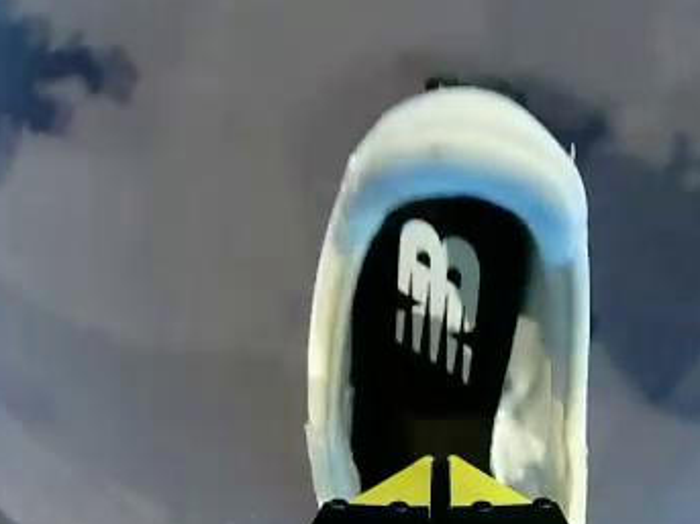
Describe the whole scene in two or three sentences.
A pale shoe with a light blue band inside its heel is seen from above on a greyish surface with darker patches. Its black insole carries a light-coloured logo. Two yellow, pointed gripper tips reach in from the bottom edge.
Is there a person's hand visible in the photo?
No, there is no hand in view.
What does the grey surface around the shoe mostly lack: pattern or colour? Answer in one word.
Colour
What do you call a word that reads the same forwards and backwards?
A palindrome
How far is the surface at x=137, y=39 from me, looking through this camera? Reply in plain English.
Its depth is about 7.8 inches.
